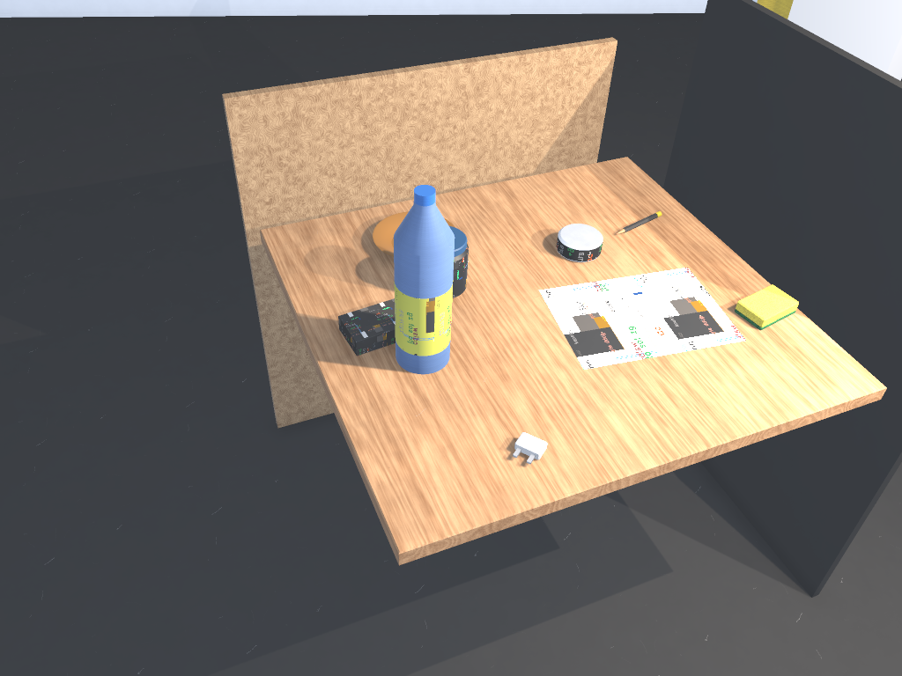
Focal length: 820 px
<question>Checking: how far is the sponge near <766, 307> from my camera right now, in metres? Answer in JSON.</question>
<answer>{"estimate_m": 1.41}</answer>
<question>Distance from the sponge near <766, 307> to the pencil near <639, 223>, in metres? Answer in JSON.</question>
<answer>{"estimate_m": 0.32}</answer>
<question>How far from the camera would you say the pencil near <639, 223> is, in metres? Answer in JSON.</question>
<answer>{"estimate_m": 1.62}</answer>
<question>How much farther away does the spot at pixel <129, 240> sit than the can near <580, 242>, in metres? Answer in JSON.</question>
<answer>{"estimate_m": 1.20}</answer>
